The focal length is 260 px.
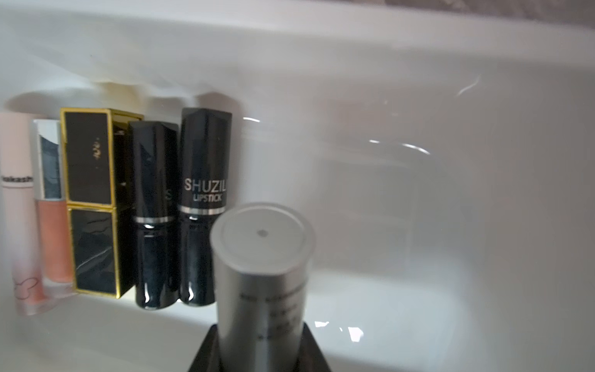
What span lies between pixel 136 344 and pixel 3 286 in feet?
0.254

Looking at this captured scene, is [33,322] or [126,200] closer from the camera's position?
[126,200]

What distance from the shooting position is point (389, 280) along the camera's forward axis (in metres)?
0.122

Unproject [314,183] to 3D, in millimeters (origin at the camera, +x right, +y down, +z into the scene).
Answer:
(6, -1, 115)

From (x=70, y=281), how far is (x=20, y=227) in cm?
3.6

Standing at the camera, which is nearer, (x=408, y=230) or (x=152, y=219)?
(x=152, y=219)

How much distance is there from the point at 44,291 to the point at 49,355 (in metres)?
0.035

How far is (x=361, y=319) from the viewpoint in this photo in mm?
125

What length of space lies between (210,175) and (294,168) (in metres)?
0.037

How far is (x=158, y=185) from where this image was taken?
9.7 cm

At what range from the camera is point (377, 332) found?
0.410 ft

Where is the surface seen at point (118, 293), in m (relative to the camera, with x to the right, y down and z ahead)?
(-0.077, 0.043, 0.100)

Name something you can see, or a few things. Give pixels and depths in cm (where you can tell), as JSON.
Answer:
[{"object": "pale pink gloss", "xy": [17, 219], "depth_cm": 10.7}, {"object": "peach gloss", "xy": [53, 239], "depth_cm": 10.4}, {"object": "black-and-gold case", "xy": [92, 203], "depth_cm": 9.4}, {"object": "silver lipstick", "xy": [261, 279]}]

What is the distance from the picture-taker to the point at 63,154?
0.091 metres

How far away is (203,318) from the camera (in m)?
0.127

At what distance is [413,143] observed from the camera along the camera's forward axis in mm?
112

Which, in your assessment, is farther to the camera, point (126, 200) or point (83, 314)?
point (83, 314)

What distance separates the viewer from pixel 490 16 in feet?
0.368
